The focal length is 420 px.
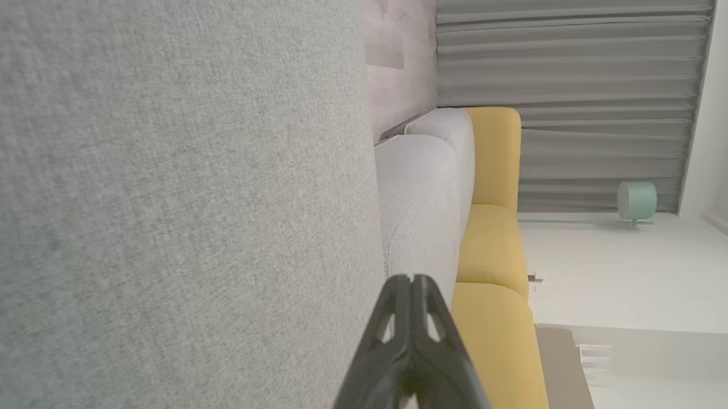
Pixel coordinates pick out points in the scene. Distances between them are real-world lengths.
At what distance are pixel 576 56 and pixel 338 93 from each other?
11.499 ft

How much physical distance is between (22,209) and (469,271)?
180.6 cm

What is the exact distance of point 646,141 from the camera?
3.208m

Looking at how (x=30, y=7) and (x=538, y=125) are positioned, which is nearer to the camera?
(x=30, y=7)

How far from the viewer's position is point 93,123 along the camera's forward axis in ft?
0.416

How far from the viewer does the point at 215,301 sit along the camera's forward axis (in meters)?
0.169

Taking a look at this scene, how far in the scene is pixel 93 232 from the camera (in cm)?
12.5

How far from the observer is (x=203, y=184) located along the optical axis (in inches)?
6.54

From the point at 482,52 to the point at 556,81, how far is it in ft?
2.051

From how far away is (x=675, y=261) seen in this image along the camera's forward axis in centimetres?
243.3

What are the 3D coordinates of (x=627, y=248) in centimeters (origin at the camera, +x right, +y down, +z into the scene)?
(180.9, 29.1, 270.4)

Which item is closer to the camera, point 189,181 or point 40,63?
point 40,63

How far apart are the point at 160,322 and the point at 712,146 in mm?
4064

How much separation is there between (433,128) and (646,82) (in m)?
2.345

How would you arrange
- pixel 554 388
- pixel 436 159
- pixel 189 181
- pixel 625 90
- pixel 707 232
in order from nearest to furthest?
1. pixel 189 181
2. pixel 436 159
3. pixel 554 388
4. pixel 707 232
5. pixel 625 90

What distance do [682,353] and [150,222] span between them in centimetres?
233.0

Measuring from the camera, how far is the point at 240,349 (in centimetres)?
18.1

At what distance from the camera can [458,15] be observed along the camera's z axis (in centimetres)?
335.6

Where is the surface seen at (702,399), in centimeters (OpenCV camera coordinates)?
(153.0, 87.3, 164.4)

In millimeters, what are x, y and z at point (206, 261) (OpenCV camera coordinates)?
(-59, 22, 165)

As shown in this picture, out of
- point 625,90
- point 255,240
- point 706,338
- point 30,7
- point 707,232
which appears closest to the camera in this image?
point 30,7

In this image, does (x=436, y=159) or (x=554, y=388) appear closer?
(x=436, y=159)

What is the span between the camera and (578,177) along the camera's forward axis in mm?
3413
